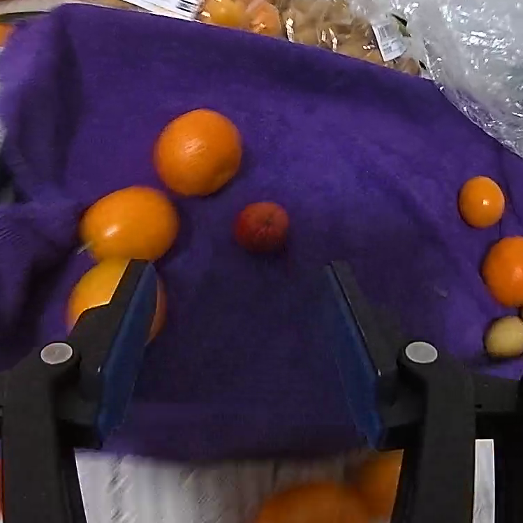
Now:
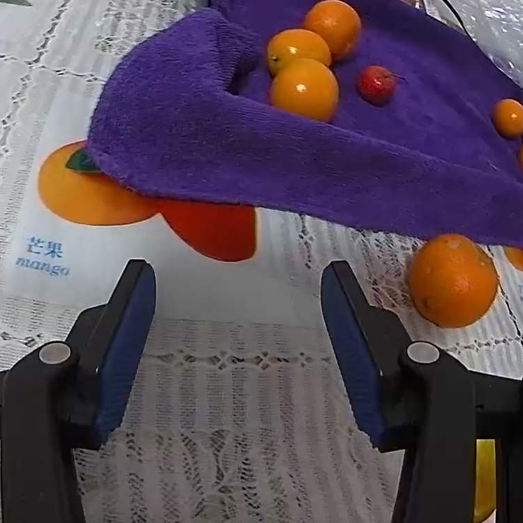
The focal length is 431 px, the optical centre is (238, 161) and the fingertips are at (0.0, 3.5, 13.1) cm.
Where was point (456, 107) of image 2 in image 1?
[402, 204]
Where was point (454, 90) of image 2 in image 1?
[400, 181]
